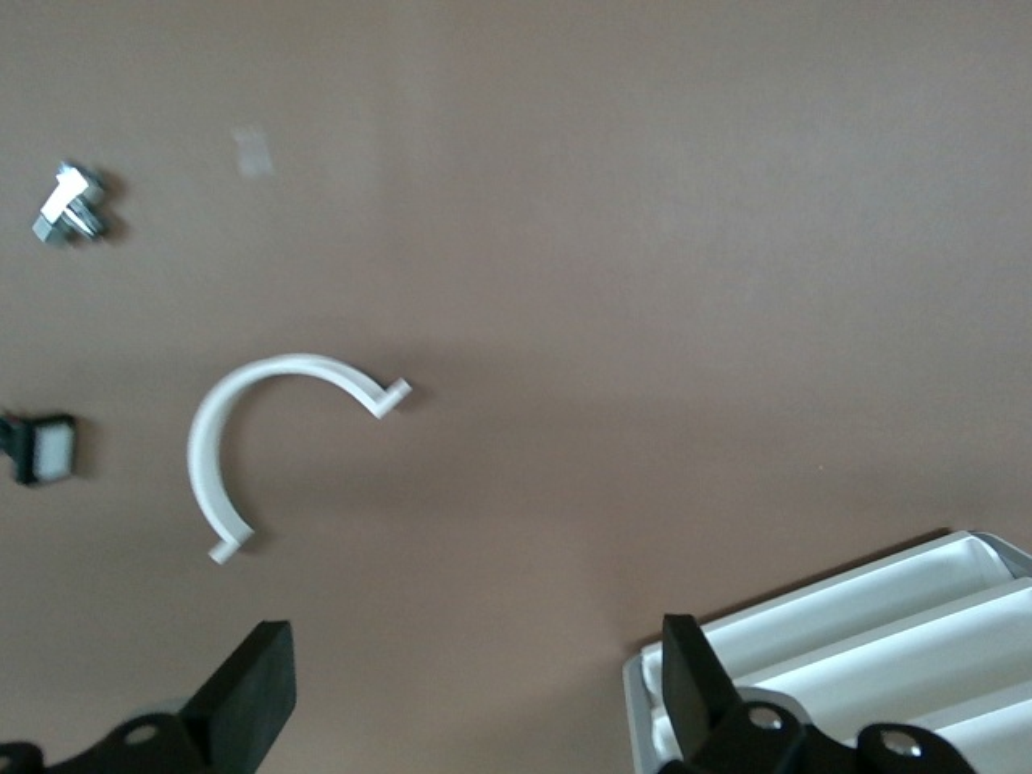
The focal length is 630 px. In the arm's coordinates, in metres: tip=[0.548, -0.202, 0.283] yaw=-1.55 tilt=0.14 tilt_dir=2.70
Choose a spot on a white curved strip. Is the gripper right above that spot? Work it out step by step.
White curved strip: pixel (205, 434)
Where the gripper would land: (532, 393)
Offset right in the picture ≈ -0.237 m
Offset up in the picture ≈ -0.025 m
Picture right, in the arm's axes = (cos(yaw), sin(yaw)) = (cos(-1.55), sin(-1.55)) = (0.021, -1.000)
Picture up, in the arm's axes = (-sin(yaw), cos(yaw)) = (1.000, 0.021)
Move = offset right × picture right + offset up × picture up = -0.237 × (0.021, -1.000) + (-0.025) × (1.000, 0.021) = (-0.030, 0.236) m
Target = tip + move = (0.548, -0.202) + (-0.030, 0.236) = (0.518, 0.034) m
Distance to move = √((-0.030)² + 0.236²) = 0.238 m
Lined up (within 0.02 m)? 0.238 ≥ 0.02, so no
